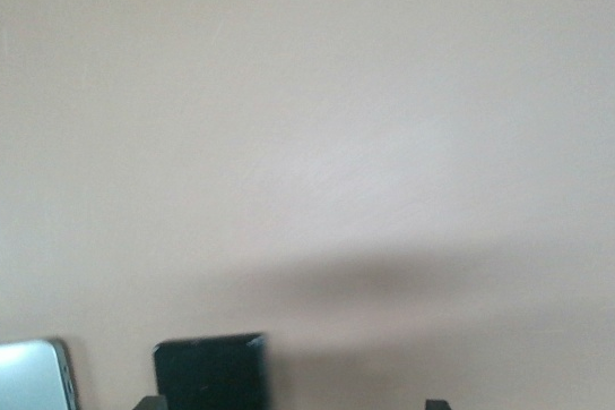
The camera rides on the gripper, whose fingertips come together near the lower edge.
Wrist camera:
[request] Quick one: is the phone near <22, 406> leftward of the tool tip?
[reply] Yes.
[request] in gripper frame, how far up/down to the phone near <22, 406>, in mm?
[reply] Down by 57 mm.
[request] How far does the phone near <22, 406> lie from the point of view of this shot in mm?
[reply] Roughly 286 mm.
